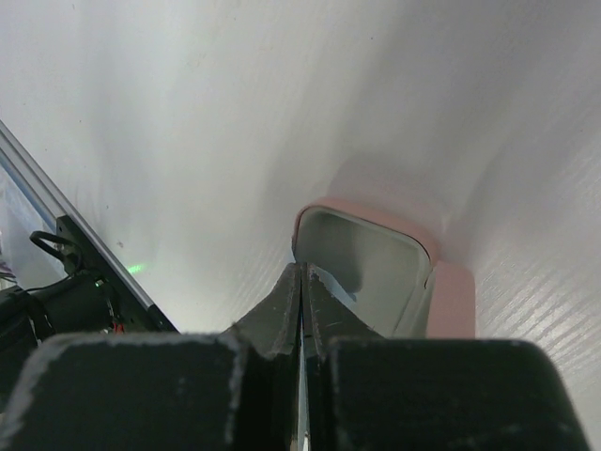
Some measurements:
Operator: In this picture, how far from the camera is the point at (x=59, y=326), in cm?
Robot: 33.1cm
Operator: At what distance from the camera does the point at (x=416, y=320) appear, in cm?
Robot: 17.4cm
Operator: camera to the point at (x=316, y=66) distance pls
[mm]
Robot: 177mm
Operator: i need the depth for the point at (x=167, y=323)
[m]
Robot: 0.346m
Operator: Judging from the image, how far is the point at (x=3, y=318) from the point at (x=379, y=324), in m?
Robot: 0.305m
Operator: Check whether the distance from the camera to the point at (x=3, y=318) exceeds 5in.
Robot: yes
